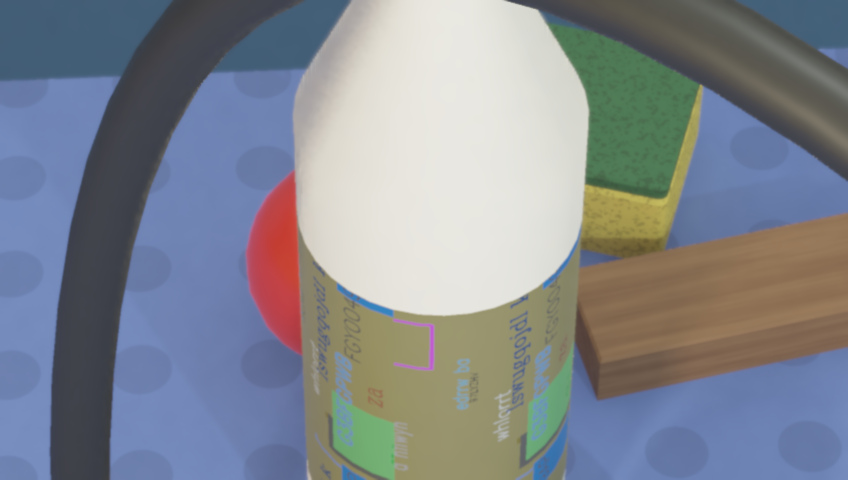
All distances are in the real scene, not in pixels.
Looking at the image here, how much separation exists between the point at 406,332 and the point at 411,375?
1.8cm

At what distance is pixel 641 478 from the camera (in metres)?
0.96

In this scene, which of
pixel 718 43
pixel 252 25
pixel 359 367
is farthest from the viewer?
pixel 359 367

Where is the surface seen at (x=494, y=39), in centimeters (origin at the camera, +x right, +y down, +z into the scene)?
(1.7, -4.9, 76.8)

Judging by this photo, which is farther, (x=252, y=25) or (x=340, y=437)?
(x=340, y=437)

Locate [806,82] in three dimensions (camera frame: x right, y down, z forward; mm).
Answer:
(61, -25, 506)

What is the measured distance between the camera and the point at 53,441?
76.8 centimetres

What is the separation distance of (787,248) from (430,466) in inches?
7.28

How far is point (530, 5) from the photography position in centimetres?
53.5

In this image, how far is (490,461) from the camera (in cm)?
86.7

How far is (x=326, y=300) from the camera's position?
2.729ft

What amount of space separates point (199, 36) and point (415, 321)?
0.727 feet

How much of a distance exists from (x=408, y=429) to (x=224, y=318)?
0.543 ft

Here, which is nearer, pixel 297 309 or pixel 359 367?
pixel 359 367

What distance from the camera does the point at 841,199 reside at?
3.406 feet

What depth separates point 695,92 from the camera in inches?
40.03

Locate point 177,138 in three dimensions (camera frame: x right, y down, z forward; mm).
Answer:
(-82, -34, 1054)

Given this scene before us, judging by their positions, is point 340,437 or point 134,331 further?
point 134,331

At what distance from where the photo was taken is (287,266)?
95.2 cm

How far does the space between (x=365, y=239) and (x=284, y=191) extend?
0.17 meters

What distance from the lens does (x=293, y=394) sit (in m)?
0.98

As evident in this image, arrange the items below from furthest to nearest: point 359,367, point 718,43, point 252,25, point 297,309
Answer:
point 297,309, point 359,367, point 252,25, point 718,43

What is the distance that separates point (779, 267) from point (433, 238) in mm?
230
